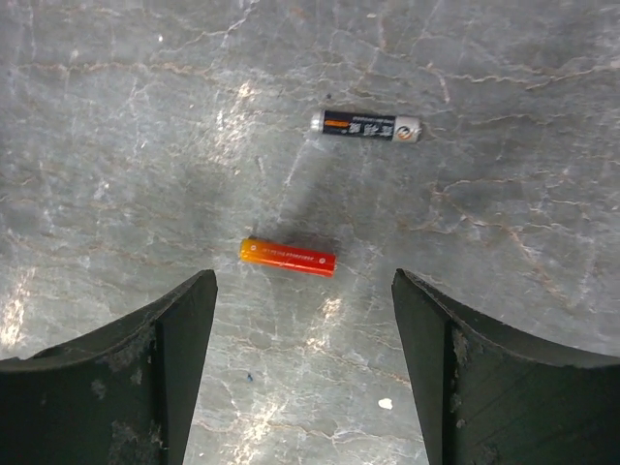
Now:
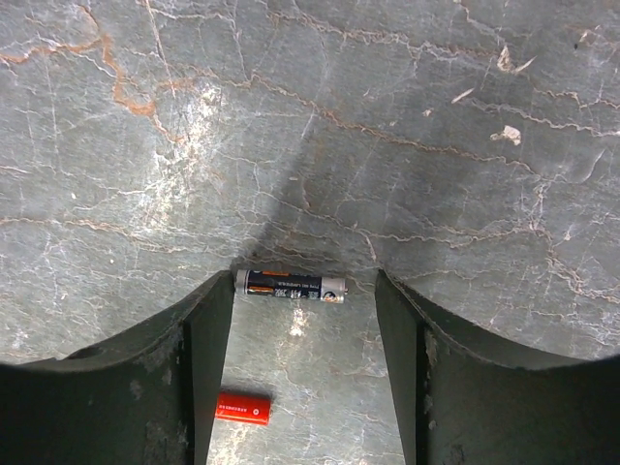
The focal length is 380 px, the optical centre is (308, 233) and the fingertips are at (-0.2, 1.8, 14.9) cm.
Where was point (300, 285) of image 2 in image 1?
[375, 120]
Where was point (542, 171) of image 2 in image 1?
out of view
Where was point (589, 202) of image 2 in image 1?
out of view
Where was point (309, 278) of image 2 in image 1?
[383, 116]
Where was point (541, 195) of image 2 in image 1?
out of view
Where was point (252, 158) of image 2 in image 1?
out of view
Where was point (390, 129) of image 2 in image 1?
out of view
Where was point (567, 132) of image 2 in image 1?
out of view
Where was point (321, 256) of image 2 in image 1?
[394, 98]
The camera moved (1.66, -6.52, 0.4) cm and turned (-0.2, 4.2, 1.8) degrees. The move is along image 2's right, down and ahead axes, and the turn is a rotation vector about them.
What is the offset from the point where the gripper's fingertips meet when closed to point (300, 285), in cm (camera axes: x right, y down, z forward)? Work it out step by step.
Match in image 1: (375, 120)
Lens distortion: small
With the camera's turn undone = (375, 120) rotated by (0.2, -4.2, -1.8) degrees = (343, 118)
Disparity in y = 118 - 285 = -167 px
Pixels from centre = 118 - 233 = -115 px
Depth = (focal length * move down - pixels from centre * move ahead) / disparity = (380 * (-6.52) - (-115) * 0.4) / (-167) = (-2477.6 - (-46)) / (-167) = -2431.6 / (-167) = 14.6 cm
Right of the camera = (x - centre x) * depth / focal length = (300 - 308) * 14.6 / 380 = -0.3 cm
Down from the camera = (y - centre y) * depth / focal length = (285 - 233) * 14.6 / 380 = 2.0 cm
From the fingertips = (right, down, depth) - fingertips = (-0.3, 2.0, 14.6) - (-0.2, 1.8, 14.9) = (-0.1, 0.2, -0.3) cm
Would the fingertips close on that exact spot? yes
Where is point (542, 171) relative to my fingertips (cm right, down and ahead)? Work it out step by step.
Match in image 1: out of view, so can't triangulate
Depth ~ 13.9 cm
Right of the camera = (x - centre x) * depth / focal length = (542 - 308) * 13.9 / 380 = 8.6 cm
Down from the camera = (y - centre y) * depth / focal length = (171 - 233) * 13.9 / 380 = -2.3 cm
From the fingertips = (right, down, depth) - fingertips = (8.6, -2.3, 13.9) - (-0.2, 1.8, 14.9) = (8.8, -4.1, -1.0) cm
Would the fingertips close on that exact spot? no
